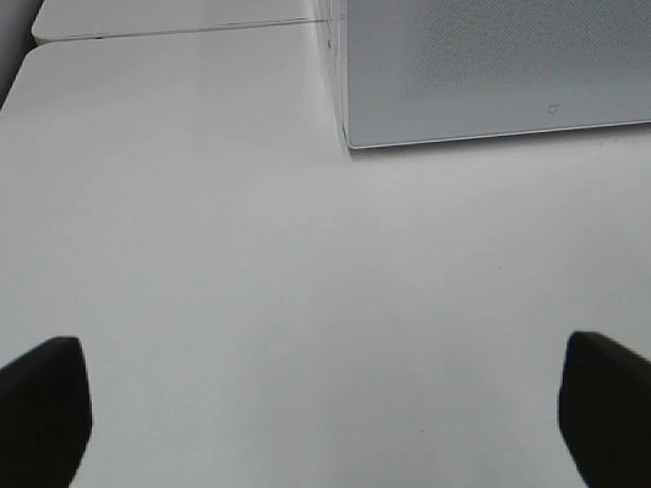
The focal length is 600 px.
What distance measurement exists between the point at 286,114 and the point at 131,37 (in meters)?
0.239

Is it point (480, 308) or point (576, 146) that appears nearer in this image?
point (480, 308)

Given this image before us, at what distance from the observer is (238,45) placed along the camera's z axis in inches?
25.82

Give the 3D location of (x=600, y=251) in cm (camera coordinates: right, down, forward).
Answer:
(20.0, 0.5, 44.3)

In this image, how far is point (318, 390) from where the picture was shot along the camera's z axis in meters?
0.392

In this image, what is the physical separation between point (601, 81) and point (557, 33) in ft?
0.213

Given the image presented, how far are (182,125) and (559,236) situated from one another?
0.352m

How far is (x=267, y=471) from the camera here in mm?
362

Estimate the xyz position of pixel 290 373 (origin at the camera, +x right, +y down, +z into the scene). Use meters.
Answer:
(-0.023, 0.085, 0.401)

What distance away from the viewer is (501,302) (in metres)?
0.424

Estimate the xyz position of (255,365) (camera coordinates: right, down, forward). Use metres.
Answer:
(-0.047, 0.081, 0.407)

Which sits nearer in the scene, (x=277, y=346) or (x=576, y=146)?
(x=277, y=346)

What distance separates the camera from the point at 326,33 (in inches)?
24.52

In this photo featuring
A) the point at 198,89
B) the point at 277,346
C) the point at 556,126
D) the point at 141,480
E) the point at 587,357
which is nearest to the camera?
the point at 587,357

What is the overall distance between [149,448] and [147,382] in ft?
0.148

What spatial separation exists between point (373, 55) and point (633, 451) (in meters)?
0.381

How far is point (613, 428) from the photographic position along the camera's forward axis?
104 mm

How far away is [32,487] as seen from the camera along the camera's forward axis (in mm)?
101

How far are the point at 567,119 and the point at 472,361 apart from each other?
0.237m

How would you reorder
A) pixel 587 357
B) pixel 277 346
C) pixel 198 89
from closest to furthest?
pixel 587 357, pixel 277 346, pixel 198 89

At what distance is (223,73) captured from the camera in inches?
24.59

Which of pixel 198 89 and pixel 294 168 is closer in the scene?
pixel 294 168

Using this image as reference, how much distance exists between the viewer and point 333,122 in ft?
1.843
